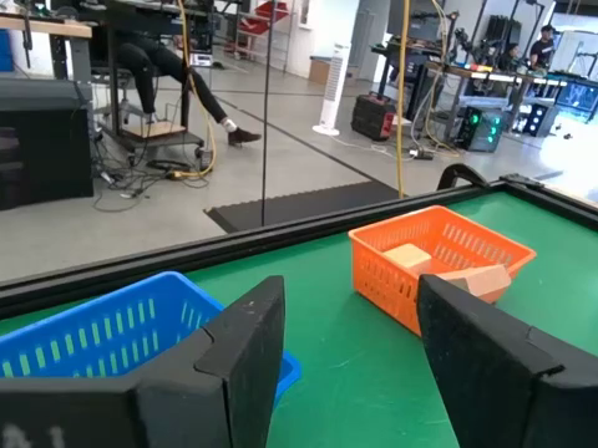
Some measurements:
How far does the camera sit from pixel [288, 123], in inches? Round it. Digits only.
169
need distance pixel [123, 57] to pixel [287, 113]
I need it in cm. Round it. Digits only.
245
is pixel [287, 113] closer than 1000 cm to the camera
yes
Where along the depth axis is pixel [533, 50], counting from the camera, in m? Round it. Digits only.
4.60
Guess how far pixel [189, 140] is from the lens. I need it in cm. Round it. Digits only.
306
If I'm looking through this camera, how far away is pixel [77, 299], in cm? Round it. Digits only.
32
